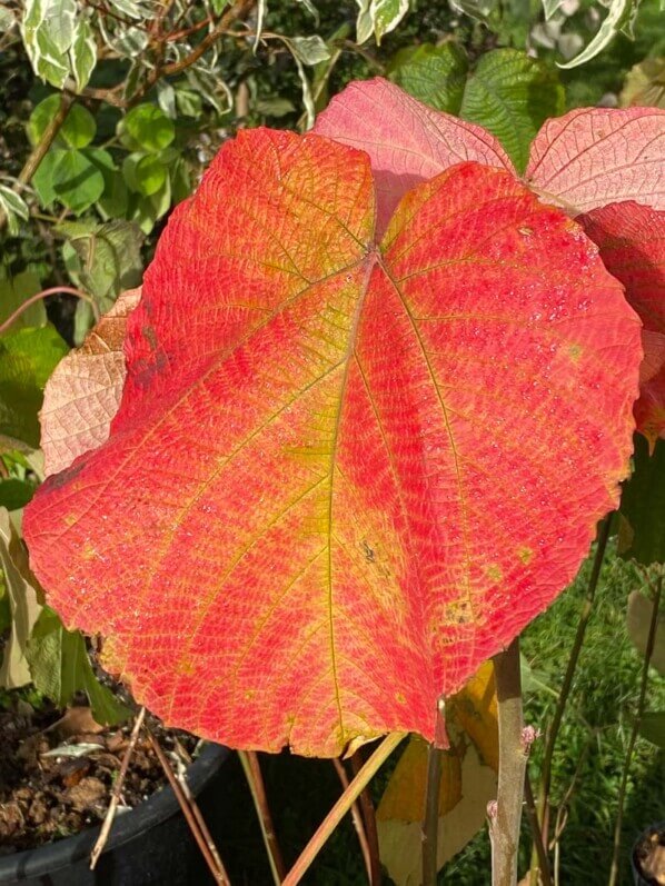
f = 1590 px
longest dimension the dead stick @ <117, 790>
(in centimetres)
~8.7 cm

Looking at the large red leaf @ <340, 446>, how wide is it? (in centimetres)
~20.8 cm

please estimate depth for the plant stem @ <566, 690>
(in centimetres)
~77.9 cm

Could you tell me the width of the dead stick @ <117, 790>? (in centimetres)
~0.4 cm

